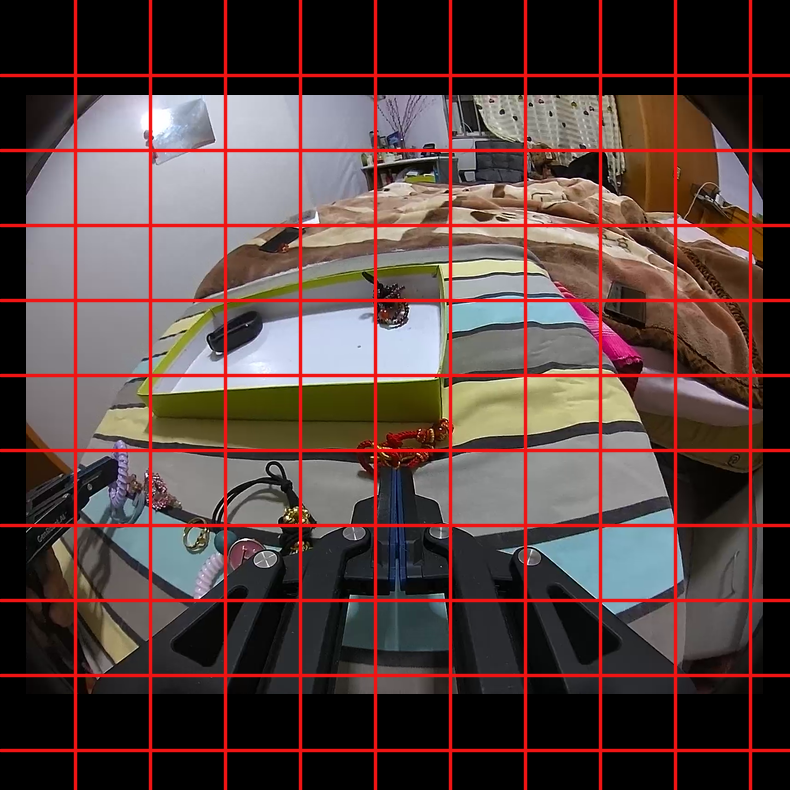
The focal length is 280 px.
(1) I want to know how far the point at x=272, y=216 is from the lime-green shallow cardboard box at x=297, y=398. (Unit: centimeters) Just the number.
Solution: 188
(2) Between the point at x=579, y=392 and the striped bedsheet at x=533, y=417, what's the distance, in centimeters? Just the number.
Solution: 4
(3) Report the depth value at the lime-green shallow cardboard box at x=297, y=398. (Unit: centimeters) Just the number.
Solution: 16
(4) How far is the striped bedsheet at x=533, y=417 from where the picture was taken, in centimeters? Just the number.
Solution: 14
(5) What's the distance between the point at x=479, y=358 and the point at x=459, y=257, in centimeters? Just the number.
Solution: 20
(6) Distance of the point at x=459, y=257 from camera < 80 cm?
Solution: Yes
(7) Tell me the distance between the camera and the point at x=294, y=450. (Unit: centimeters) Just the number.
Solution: 16
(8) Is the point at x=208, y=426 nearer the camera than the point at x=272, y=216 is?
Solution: Yes
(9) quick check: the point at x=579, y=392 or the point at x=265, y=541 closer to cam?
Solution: point at x=265, y=541
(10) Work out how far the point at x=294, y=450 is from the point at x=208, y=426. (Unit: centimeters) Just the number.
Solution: 9
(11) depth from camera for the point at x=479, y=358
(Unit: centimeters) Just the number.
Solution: 18
